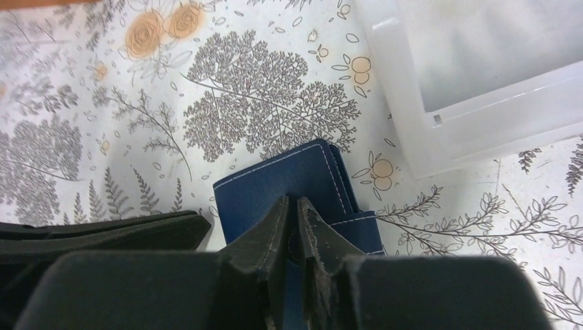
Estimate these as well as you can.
Only counting the approach direction, the white open-topped box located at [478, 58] is forward of the fingertip plane by 52mm.
The wallet located at [304, 173] is located 17mm from the end effector's fingertips.
Compared with the jaws, the white open-topped box is off to the right.
